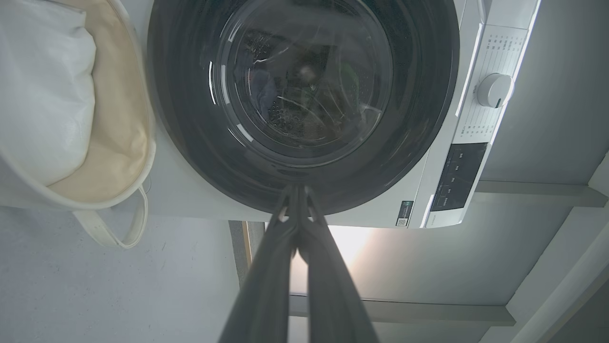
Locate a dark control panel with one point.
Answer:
[459, 176]

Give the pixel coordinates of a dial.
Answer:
[495, 90]

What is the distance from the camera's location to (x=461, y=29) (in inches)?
12.34

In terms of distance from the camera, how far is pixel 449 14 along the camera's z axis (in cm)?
29.4
